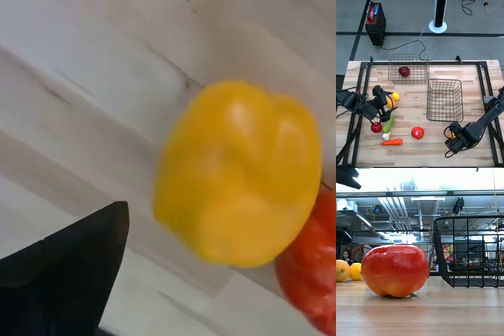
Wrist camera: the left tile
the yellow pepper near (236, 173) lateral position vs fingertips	left 0.1 centimetres
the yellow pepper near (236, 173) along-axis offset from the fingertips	1.9 centimetres
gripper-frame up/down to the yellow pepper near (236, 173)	up 1.0 centimetres
